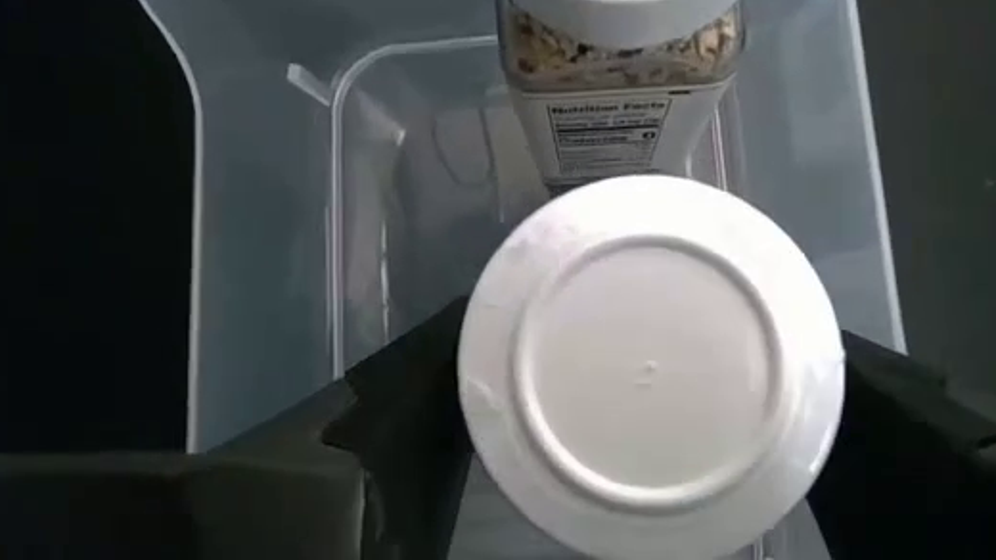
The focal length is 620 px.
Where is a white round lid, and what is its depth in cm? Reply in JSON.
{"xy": [650, 357], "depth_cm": 6.8}
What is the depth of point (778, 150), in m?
0.17
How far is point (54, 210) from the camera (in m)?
0.19
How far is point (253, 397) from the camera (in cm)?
14.4
